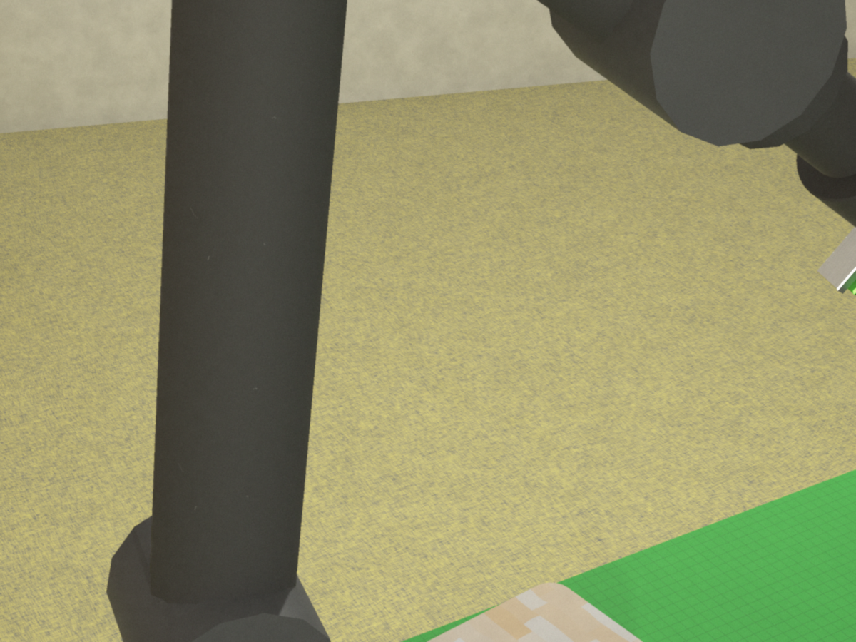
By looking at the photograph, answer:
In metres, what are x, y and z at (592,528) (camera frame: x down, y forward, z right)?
(0.315, 2.431, 0.249)

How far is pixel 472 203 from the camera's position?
348.3 cm

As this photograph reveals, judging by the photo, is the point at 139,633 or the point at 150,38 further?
the point at 150,38

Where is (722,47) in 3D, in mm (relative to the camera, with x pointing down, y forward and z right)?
(-110, 646, 119)

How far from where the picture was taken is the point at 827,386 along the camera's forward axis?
281.6 cm

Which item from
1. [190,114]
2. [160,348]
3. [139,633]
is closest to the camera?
[190,114]

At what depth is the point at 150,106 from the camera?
387.5cm

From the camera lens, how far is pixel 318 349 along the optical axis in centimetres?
290.5

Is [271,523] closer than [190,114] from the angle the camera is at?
No

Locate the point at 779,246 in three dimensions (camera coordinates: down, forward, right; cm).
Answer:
(-15.4, 331.5, 72.7)

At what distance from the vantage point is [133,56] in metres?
3.81

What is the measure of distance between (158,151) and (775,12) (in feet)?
10.41

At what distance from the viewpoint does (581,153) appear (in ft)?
12.28

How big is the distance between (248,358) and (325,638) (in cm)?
15.0

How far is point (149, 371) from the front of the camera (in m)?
2.83

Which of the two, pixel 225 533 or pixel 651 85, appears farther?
pixel 225 533

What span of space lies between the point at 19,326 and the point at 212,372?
7.803ft

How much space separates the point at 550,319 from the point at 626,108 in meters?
1.15

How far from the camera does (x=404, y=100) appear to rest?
158.88 inches

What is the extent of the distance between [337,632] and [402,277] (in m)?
1.09

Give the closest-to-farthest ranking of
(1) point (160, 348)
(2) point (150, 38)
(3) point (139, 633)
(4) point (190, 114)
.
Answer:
(4) point (190, 114)
(1) point (160, 348)
(3) point (139, 633)
(2) point (150, 38)

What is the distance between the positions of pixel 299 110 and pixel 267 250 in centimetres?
6.1

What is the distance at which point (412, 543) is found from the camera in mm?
2393
